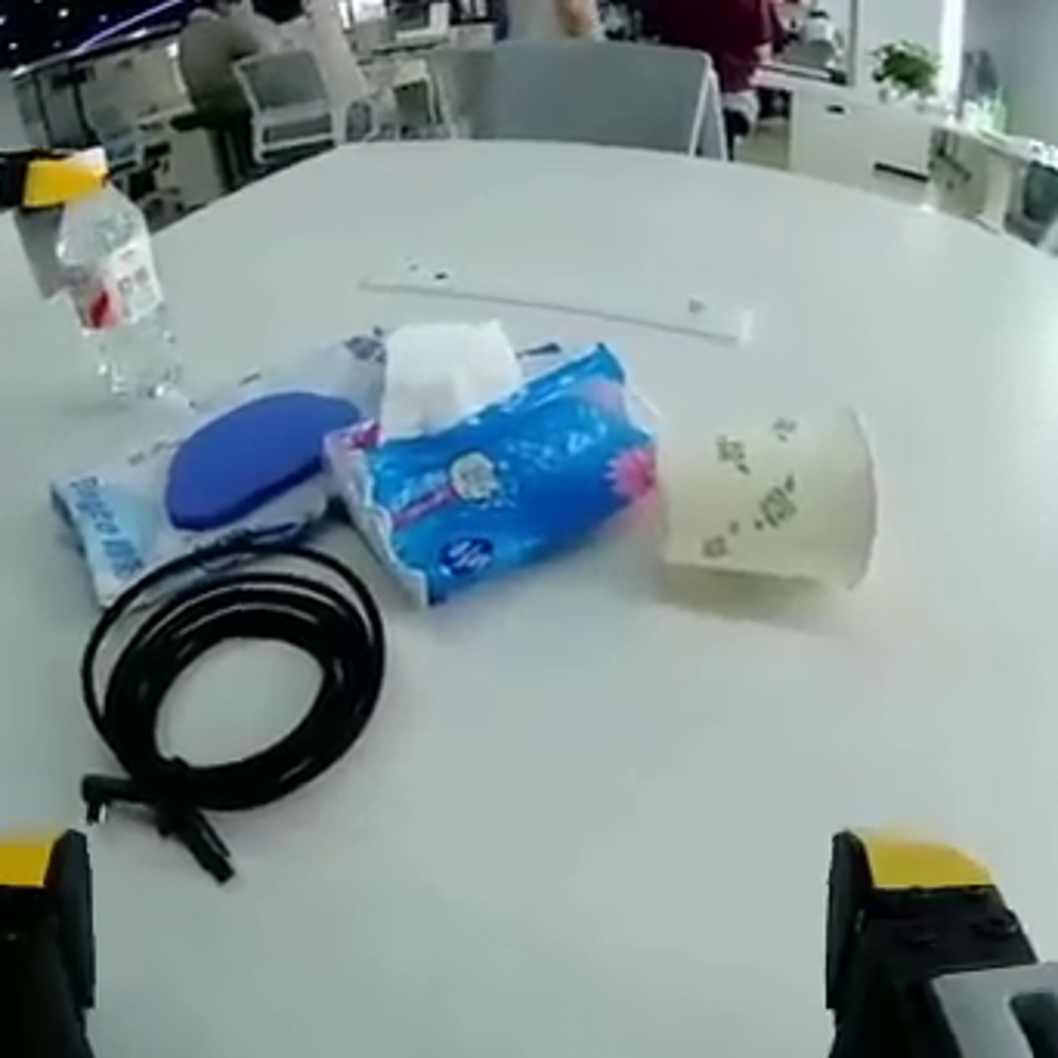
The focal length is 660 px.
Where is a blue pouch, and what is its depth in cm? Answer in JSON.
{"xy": [462, 505], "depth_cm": 26.6}
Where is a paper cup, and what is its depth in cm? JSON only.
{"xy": [765, 499], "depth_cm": 21.8}
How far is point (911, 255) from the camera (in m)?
0.518
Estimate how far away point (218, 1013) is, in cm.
16.0
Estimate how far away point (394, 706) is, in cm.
23.7
